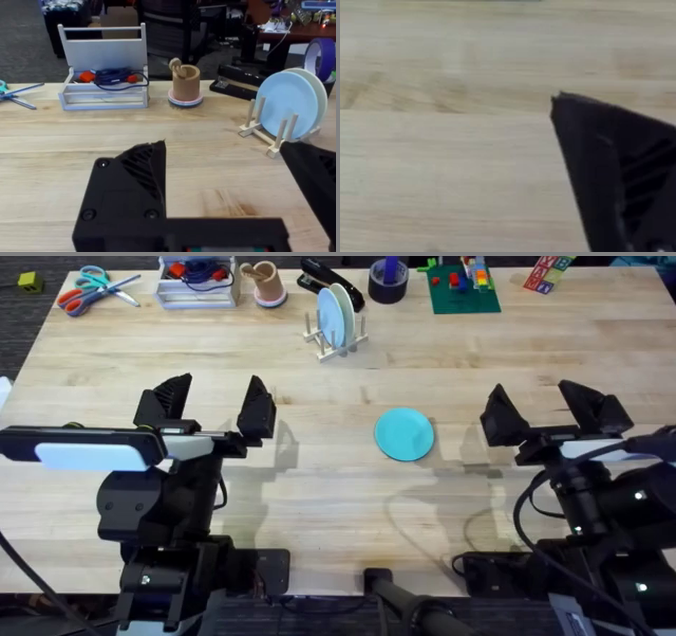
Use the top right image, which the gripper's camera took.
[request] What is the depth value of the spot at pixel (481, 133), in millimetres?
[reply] 388 millimetres
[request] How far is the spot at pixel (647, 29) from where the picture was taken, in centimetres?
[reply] 49.3 centimetres
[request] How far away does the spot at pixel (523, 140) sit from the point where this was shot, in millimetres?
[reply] 387 millimetres
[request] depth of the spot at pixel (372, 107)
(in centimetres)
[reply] 39.6 centimetres
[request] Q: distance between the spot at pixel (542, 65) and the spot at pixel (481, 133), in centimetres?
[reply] 9.5 centimetres
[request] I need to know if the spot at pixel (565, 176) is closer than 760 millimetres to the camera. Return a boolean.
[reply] true
